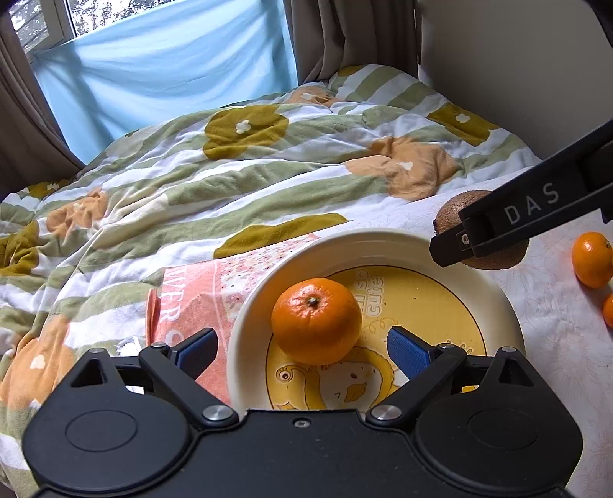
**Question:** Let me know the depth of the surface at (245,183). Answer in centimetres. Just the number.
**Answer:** 63.6

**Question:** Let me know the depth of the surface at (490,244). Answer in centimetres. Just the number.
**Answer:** 8.2

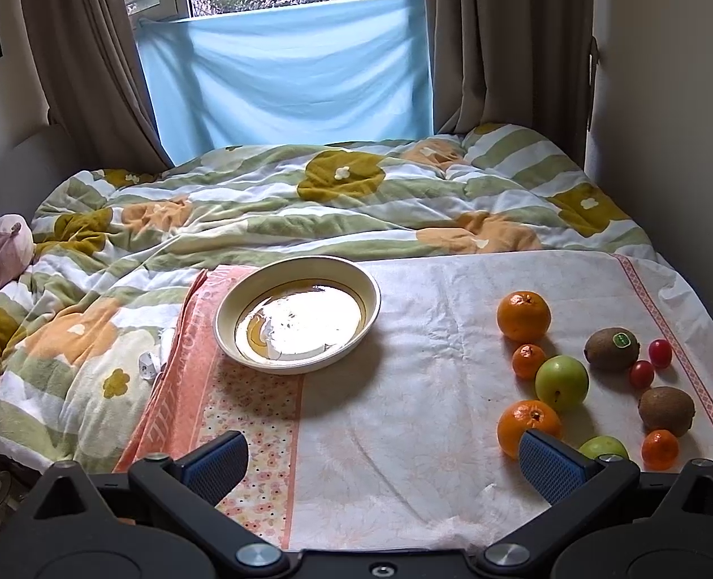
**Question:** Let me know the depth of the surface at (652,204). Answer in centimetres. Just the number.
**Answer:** 106.3

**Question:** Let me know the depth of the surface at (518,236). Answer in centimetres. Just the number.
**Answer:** 90.2

